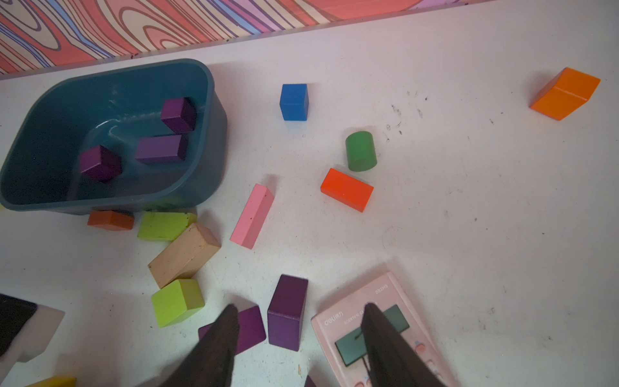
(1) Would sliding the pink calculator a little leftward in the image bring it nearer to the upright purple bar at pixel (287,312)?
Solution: yes
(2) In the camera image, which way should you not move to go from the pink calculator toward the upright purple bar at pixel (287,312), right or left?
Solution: right
